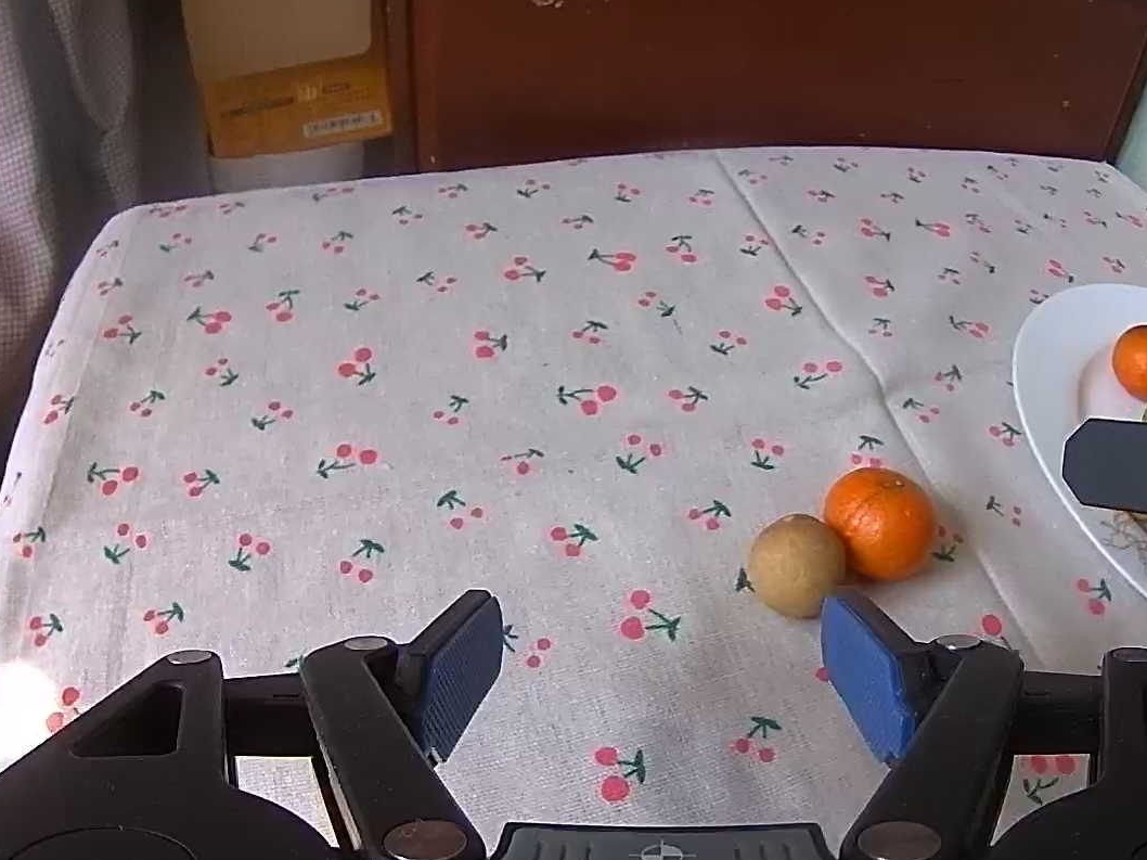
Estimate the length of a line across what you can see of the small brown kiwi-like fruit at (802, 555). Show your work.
True size ~ 2.6 cm
Endpoints: (763, 604), (827, 525)
Apparent size = sqrt((827 - 763)**2 + (604 - 525)**2) = 102 px
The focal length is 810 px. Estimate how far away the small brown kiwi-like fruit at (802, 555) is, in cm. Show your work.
Distance from the camera = focal length * true size / apparent size = 810 * 2.6 / 102 = 20.6 cm
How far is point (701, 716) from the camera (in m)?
0.186
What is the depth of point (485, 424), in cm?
24.3
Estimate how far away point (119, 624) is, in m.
0.176
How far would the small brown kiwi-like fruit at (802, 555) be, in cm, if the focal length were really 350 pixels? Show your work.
Distance from the camera = focal length * true size / apparent size = 350 * 2.6 / 102 = 8.9 cm
